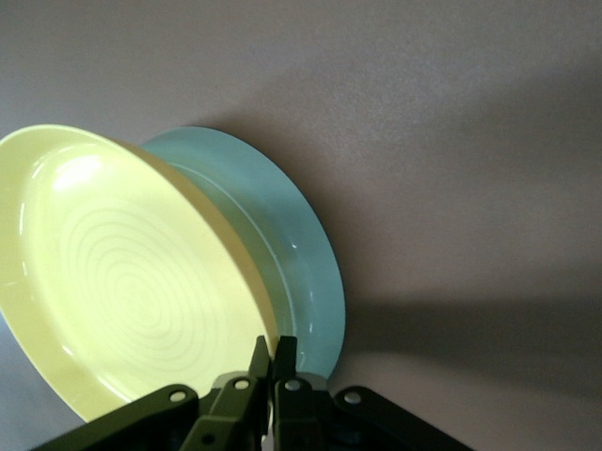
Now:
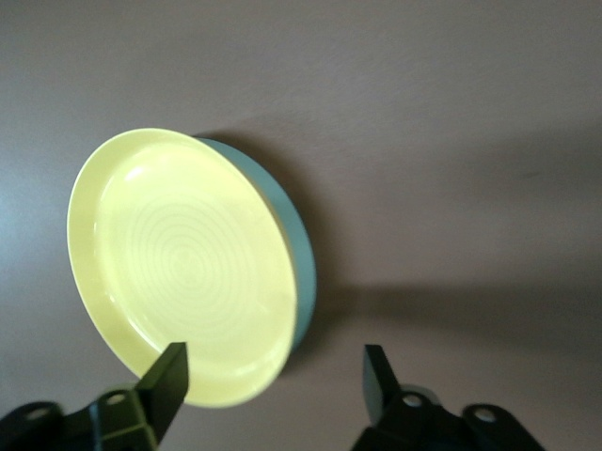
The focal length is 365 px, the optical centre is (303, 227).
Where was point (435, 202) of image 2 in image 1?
[506, 175]
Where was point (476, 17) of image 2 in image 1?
out of view
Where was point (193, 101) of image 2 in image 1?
[178, 80]
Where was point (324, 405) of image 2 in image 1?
out of view
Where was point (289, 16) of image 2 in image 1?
out of view
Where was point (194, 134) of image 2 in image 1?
[183, 122]
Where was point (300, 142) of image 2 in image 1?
[307, 113]
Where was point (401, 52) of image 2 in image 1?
out of view
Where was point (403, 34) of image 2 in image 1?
out of view
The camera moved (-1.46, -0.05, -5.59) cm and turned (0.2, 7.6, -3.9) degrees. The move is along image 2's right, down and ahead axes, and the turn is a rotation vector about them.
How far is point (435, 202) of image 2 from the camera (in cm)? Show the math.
Same point in image 1: (506, 175)
Lens distortion: small
Without the rotation = (506, 175) rotated by (-0.2, -7.6, 3.9) degrees = (449, 191)
Shift in x = 449 - 435 = 14 px
Pixels from centre = 449 - 303 = 146 px
Depth = (focal length * move right - pixels from centre * move ahead) / shift = (365 * (-1.46) - 146 * (-5.59)) / 14 = (-532.9 - (-816.14)) / 14 = 283.24 / 14 = 20.2 cm
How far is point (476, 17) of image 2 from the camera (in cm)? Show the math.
Same point in image 1: out of view, so can't triangulate
Depth by eye ≈ 17.0 cm
